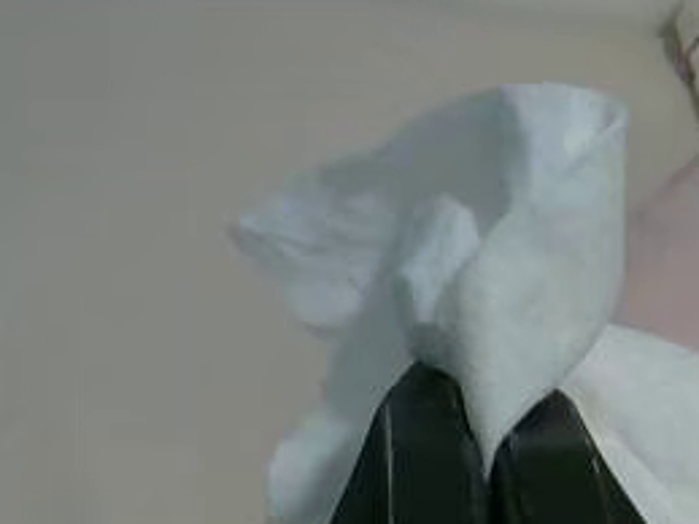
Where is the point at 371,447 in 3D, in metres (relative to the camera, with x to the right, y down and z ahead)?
(0.002, 0.014, 0.086)

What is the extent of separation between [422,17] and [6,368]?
447 millimetres

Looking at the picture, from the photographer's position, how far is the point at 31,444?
19.52 inches

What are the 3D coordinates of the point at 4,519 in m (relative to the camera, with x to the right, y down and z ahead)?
(-0.145, 0.108, 0.466)

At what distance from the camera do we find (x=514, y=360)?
0.092m

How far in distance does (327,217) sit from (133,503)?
35.8cm

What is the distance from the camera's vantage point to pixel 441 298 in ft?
0.322

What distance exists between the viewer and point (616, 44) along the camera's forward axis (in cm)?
84.1

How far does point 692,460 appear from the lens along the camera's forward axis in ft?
0.431

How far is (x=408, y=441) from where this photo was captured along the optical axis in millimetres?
84

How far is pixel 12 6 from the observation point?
2.692 feet

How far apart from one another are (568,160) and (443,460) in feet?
0.124

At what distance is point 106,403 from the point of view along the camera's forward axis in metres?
0.515

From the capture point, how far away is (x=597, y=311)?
0.106 m

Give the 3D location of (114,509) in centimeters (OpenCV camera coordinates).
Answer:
(-10.0, 10.5, 47.1)
